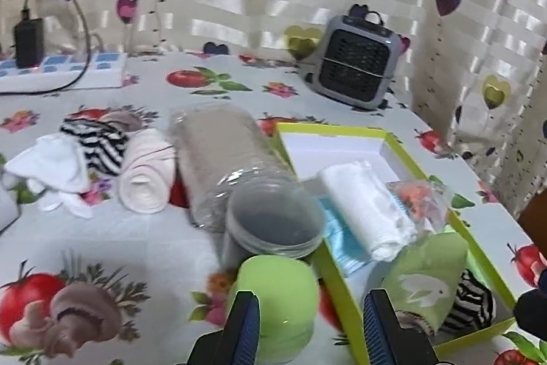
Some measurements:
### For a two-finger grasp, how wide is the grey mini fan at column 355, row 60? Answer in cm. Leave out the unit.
12.5

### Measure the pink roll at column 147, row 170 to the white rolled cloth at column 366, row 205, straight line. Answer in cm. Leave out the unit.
17.8

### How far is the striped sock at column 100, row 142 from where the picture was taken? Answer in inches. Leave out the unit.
12.1

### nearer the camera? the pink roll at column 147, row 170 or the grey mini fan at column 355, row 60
pink roll

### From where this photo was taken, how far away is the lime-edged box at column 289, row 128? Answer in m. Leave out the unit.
0.416

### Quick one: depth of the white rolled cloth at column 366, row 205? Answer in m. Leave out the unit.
0.294

